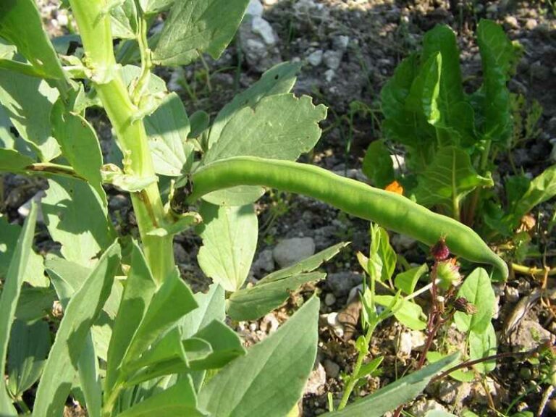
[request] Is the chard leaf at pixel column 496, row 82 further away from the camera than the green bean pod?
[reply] yes
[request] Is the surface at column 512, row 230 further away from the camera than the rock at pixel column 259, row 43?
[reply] no
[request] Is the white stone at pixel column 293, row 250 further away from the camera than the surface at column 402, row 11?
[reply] no
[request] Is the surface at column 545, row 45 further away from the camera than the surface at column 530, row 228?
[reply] yes
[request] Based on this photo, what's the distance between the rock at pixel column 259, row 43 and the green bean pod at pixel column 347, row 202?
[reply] 0.433 m
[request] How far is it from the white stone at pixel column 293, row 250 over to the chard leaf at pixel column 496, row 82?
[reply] 0.204 m
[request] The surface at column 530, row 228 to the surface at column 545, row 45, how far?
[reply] 0.226 m
